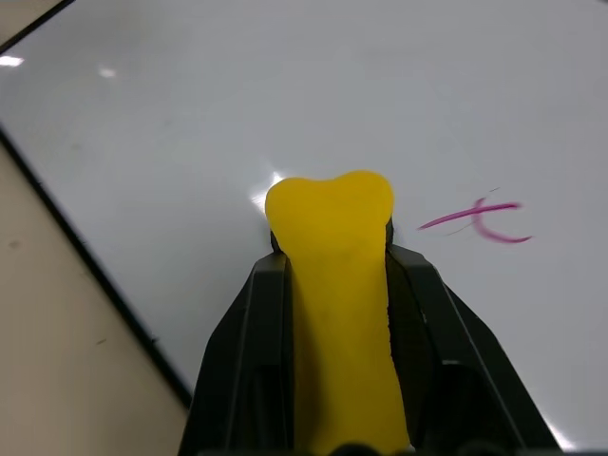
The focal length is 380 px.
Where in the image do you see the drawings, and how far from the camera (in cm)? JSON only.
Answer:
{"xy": [479, 218], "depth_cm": 12.1}

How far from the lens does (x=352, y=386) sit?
0.268 feet

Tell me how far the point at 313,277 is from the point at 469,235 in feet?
0.199

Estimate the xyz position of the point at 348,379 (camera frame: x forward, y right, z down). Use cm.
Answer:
(8.2, 1.1, 3.3)

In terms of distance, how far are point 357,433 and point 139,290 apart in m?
0.083

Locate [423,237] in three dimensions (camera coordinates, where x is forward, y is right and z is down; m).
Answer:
(0.122, 0.040, 0.003)

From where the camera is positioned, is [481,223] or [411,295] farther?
[481,223]

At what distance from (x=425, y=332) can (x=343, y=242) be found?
1.29 inches

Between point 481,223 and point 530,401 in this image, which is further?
point 481,223

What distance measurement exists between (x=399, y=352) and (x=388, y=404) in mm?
11

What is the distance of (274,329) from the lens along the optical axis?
0.066 meters

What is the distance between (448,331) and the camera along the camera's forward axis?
0.216 ft

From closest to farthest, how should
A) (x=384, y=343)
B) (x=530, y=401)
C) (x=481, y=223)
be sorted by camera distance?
1. (x=530, y=401)
2. (x=384, y=343)
3. (x=481, y=223)

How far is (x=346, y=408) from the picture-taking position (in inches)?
3.18

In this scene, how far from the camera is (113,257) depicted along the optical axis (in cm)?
13.1

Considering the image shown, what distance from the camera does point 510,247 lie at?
11.7cm

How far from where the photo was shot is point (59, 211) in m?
0.142

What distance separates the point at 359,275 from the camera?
0.088 meters
